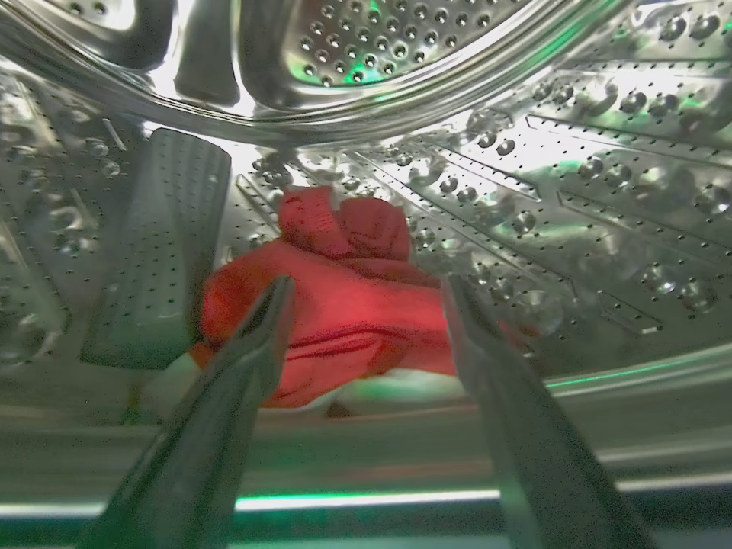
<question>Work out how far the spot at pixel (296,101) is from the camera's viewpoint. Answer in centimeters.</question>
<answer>33.4 cm</answer>
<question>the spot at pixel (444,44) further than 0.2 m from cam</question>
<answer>Yes</answer>
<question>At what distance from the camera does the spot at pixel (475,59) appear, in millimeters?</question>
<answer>301 mm</answer>
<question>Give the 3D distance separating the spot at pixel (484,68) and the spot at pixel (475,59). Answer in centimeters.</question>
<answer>1.0 cm</answer>
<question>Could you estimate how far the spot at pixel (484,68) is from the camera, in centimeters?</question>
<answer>30.2 cm</answer>
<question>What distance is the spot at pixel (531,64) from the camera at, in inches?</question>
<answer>11.3 in</answer>
